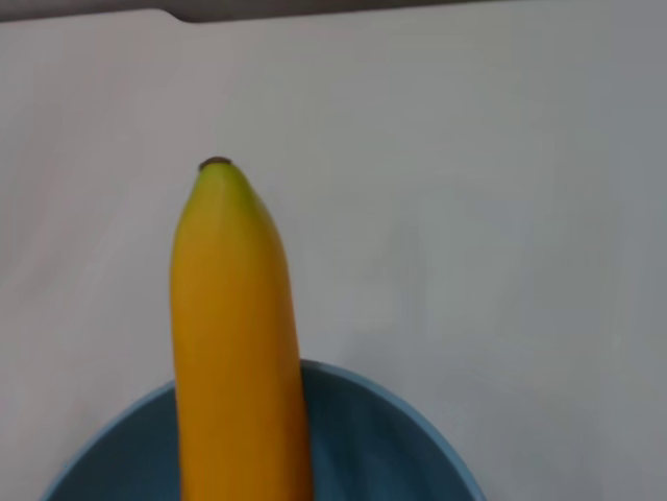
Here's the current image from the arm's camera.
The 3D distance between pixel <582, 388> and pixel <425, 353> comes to 6.3 cm.
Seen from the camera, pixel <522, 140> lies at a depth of 33.3 cm.
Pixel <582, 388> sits 24.5 cm from the camera.
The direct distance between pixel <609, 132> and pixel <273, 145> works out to 19.0 cm.
